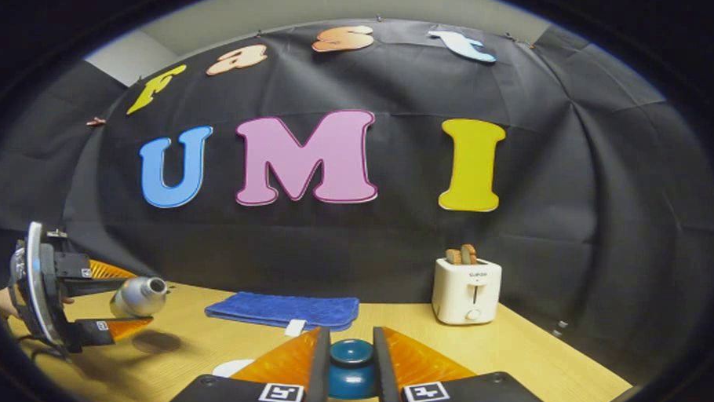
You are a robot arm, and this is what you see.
- the depth at the point at <548, 239>?
- ~46.6 centimetres
- the depth at the point at <482, 155>?
- ~51.4 centimetres
- the depth at the point at <303, 245>?
- ~57.8 centimetres
- the depth at the point at <279, 157>?
- ~57.3 centimetres
- the depth at the point at <501, 168>?
- ~50.8 centimetres
- the depth at the point at <175, 158>?
- ~60.3 centimetres
- depth from camera for the point at <230, 139>
- ~58.2 centimetres
